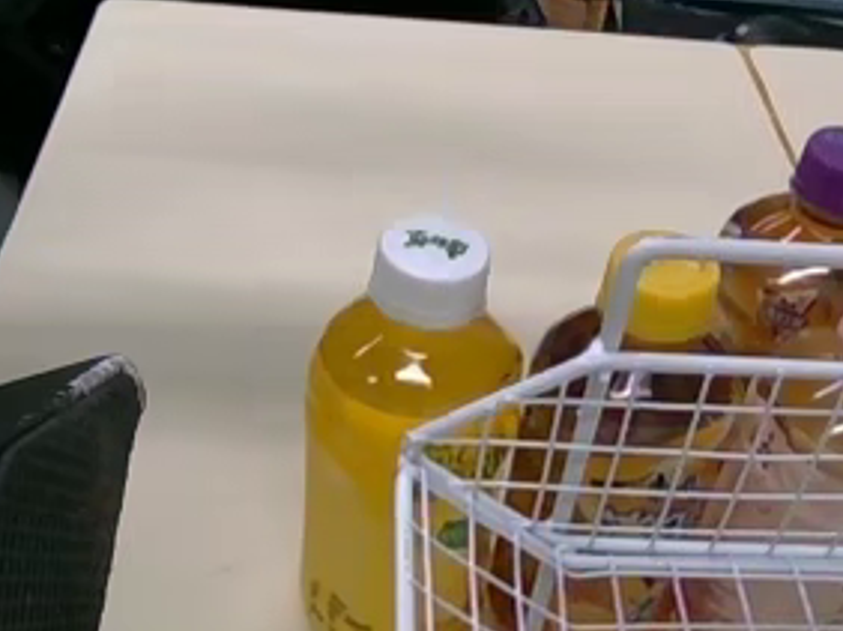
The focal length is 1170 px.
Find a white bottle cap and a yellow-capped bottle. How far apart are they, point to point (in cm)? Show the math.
White bottle cap: pixel (431, 261), depth ≈ 29.2 cm
Yellow-capped bottle: pixel (411, 351), depth ≈ 30.1 cm
Difference across the image ≈ 2.3 cm
Depth difference = 30.1 − 29.2 = 0.9 cm
Total distance = √(difference across the image² + depth difference²) = √(2.3² + 0.9²) = 2.5 cm
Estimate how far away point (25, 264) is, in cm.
50.1
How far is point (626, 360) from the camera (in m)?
0.20
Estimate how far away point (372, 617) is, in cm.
34.2
